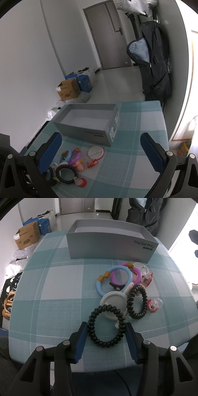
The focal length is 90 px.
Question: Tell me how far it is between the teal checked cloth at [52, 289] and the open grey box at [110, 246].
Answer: 13.3cm

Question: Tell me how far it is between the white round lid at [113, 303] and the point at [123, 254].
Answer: 11.6cm

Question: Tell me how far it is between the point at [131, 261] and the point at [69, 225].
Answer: 154.1cm

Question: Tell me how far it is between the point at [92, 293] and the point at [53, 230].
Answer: 156.9cm

